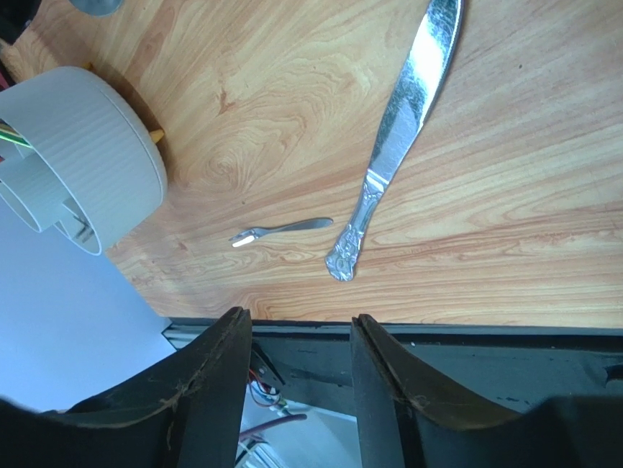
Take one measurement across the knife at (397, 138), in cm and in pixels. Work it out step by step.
Real size ~ 2.0 cm
Edges: (377, 130), (412, 145)
Size in pixels = sqrt((412 - 377)**2 + (145 - 130)**2) = 38 px
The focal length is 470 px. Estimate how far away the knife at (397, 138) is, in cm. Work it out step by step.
Depth = focal length * real size / size in pixels = 470 * 2.0 / 38 = 24.7 cm
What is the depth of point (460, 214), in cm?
24.7
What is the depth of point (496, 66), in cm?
18.6
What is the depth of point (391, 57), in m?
0.213
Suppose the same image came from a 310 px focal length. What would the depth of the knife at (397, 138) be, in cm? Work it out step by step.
Depth = focal length * real size / size in pixels = 310 * 2.0 / 38 = 16.3 cm
